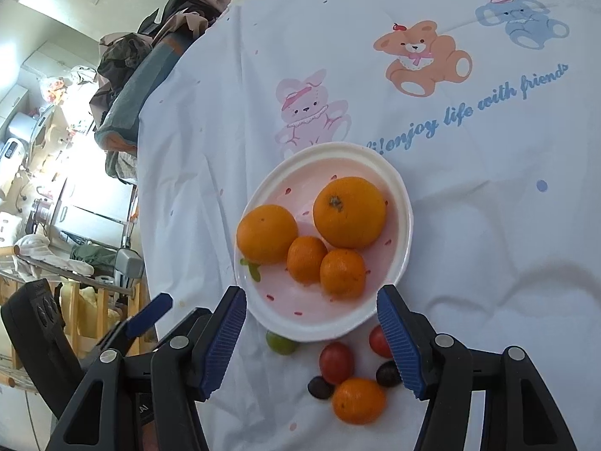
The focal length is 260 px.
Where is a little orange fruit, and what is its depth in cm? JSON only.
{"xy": [266, 233], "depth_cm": 24.8}
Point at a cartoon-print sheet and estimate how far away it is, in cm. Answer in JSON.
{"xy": [518, 128], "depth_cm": 16.6}
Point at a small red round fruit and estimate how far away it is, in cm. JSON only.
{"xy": [377, 339], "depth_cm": 18.3}
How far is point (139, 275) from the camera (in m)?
1.602
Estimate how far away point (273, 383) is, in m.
0.234
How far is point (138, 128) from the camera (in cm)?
44.9
